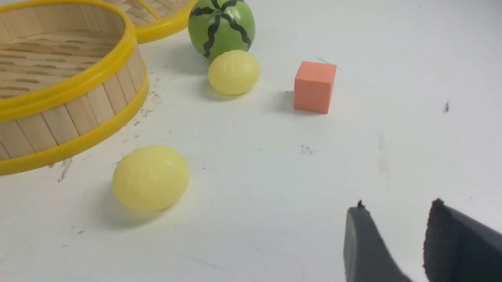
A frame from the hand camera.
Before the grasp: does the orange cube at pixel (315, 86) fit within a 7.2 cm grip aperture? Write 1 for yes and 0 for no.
1

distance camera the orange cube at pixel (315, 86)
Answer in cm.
32.6 cm

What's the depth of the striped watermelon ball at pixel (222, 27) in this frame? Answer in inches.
14.5 in

